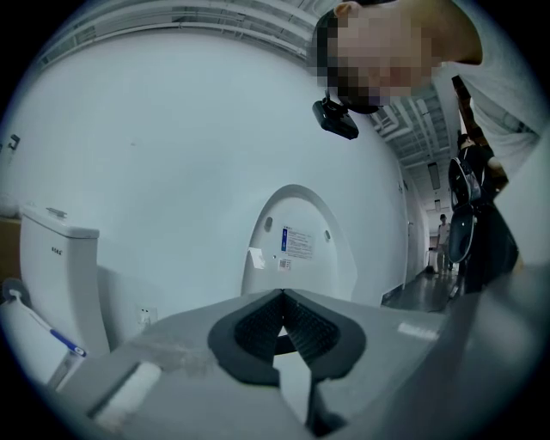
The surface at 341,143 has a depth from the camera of seventy-nine centimetres.
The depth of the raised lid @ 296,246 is forty-five centimetres.
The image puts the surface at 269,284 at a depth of thirty-six centimetres.
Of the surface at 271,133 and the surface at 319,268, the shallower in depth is the surface at 319,268.
